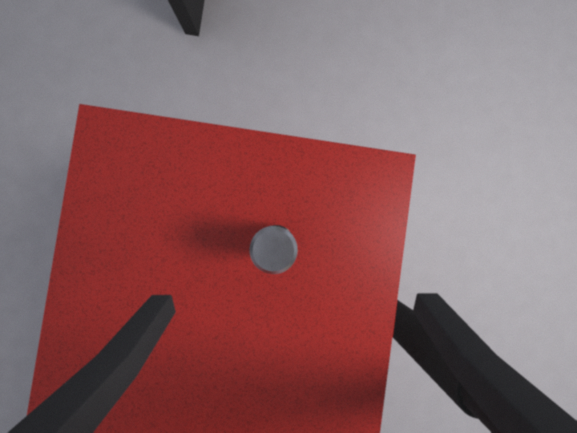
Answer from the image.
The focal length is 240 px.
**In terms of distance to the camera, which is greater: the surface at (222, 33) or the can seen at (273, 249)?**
the surface at (222, 33)

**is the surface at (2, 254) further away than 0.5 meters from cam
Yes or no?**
yes

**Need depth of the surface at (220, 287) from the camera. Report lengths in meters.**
approx. 0.387 meters

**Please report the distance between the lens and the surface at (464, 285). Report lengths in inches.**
approx. 45.4 inches

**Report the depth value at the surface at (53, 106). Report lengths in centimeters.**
approx. 112.4 centimeters

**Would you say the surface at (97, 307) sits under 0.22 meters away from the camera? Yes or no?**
no

